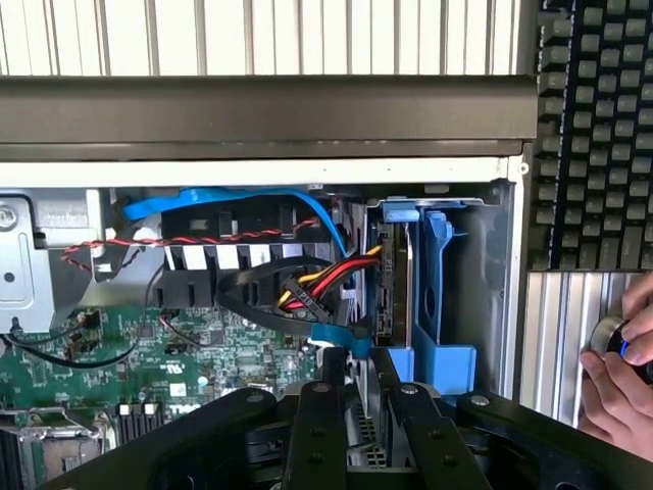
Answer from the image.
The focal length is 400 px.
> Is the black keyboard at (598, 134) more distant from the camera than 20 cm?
Yes
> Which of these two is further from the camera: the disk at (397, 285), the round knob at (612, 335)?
Looks like the round knob.
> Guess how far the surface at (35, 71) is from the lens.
Estimated at 32.6 cm.
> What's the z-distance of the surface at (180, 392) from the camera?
Looks like 34.9 cm.
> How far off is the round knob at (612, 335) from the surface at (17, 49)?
57.1 cm or so.
